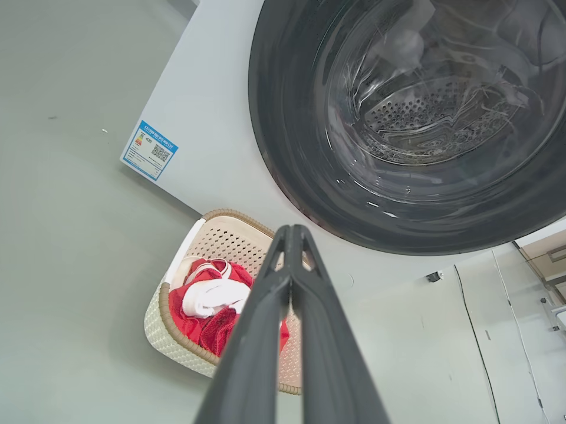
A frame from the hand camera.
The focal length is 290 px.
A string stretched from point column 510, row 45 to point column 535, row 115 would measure 10 centimeters.
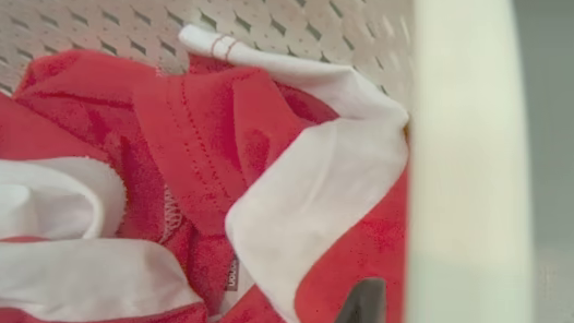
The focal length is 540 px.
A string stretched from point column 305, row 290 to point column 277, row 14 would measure 10 centimeters.
